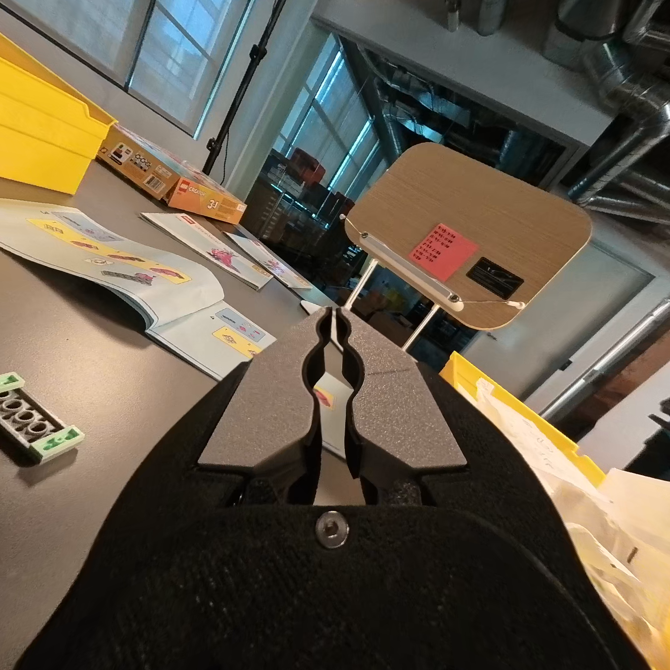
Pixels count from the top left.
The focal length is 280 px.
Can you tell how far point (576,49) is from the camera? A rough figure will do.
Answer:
201 cm.
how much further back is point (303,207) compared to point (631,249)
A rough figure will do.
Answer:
116 cm.
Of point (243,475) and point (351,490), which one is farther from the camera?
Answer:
Point (351,490).
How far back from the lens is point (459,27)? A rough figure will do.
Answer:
240 cm.
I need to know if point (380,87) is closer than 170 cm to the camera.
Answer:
No.
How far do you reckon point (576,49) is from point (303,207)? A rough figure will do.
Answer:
314 cm.
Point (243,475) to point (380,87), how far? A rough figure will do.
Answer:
517 cm.
